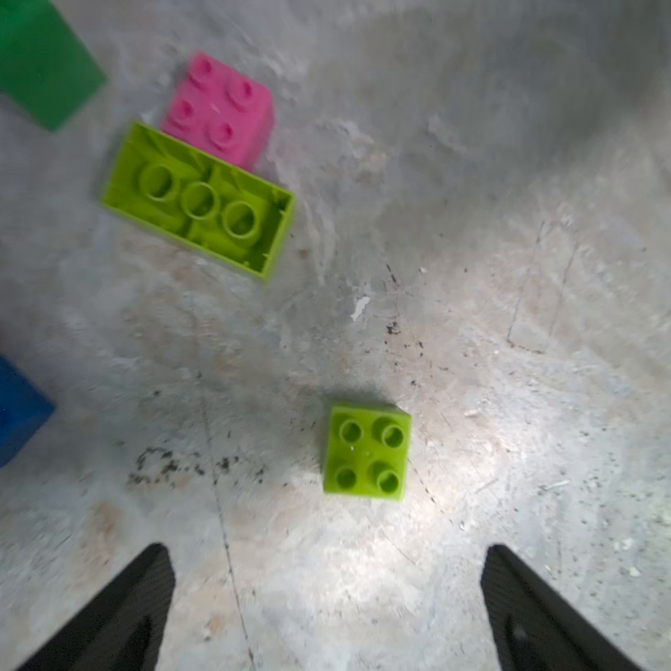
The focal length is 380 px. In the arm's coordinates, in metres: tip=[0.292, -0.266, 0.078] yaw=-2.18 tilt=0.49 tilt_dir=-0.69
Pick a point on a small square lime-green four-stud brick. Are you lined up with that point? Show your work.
Small square lime-green four-stud brick: pixel (369, 431)
Where the gripper would land: (322, 486)
Error right in the picture ≈ 0.017 m
Error up in the picture ≈ 0.019 m
Picture right, in the arm's axes = (cos(yaw), sin(yaw)) = (cos(-2.18), sin(-2.18)) = (-0.572, -0.820)
Picture up, in the arm's axes = (-sin(yaw), cos(yaw)) = (0.820, -0.572)
Move = error right × picture right + error up × picture up = 0.017 × (-0.572, -0.820) + 0.019 × (0.820, -0.572) = (0.006, -0.025) m
Goal = tip + move = (0.292, -0.266) + (0.006, -0.025) = (0.298, -0.291) m
Length of the move = √(0.006² + (-0.025)²) = 0.026 m
Lined up (within 0.02 m)? 0.026 ≥ 0.02, so no
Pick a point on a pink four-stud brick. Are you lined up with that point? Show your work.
Pink four-stud brick: pixel (220, 117)
Where the gripper would land: (322, 486)
Error right in the picture ≈ -0.040 m
Error up in the picture ≈ 0.133 m
Picture right, in the arm's axes = (cos(yaw), sin(yaw)) = (cos(-2.18), sin(-2.18)) = (-0.572, -0.820)
Picture up, in the arm's axes = (-sin(yaw), cos(yaw)) = (0.820, -0.572)
Move = error right × picture right + error up × picture up = -0.040 × (-0.572, -0.820) + 0.133 × (0.820, -0.572) = (0.132, -0.043) m
Goal = tip + move = (0.292, -0.266) + (0.132, -0.043) = (0.424, -0.309) m
Length of the move = √(0.132² + (-0.043)²) = 0.139 m
Lined up (within 0.02 m)? 0.139 ≥ 0.02, so no
